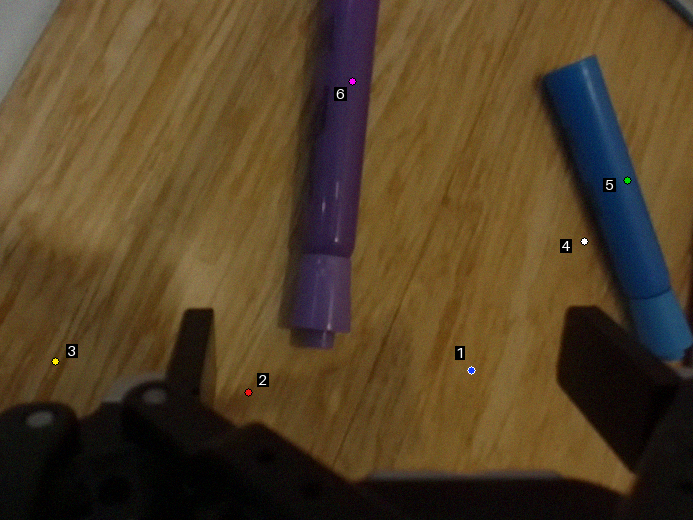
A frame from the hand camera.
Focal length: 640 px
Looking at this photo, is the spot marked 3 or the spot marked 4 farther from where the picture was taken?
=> The spot marked 4.
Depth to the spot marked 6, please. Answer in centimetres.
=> Approximately 19.8 centimeters.
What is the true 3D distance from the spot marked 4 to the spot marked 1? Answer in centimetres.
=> Approximately 7.2 centimeters.
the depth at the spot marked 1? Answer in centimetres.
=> Approximately 23.7 centimeters.
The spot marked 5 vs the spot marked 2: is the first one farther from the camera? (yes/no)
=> Yes.
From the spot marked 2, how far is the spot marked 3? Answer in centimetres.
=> Approximately 5.9 centimeters.
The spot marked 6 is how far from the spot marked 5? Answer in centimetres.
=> Approximately 11.8 centimeters.
